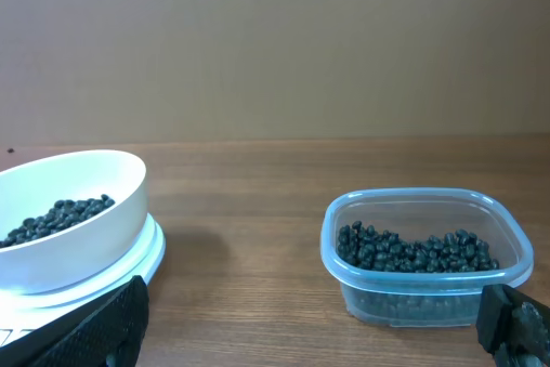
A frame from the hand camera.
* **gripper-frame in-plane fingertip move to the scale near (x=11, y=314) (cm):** left 26 / down 16
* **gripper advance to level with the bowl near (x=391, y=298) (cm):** 13
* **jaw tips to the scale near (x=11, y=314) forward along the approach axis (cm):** 14
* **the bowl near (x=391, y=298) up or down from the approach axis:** down
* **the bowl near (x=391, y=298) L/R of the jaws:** right
